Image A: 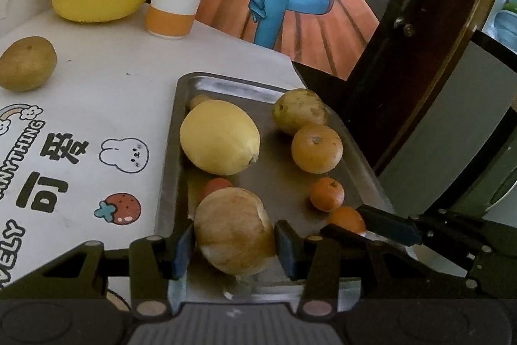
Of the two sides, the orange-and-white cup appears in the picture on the left.
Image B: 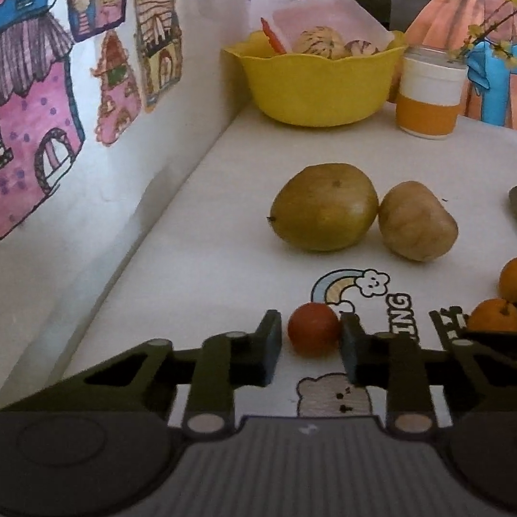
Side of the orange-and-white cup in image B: right.
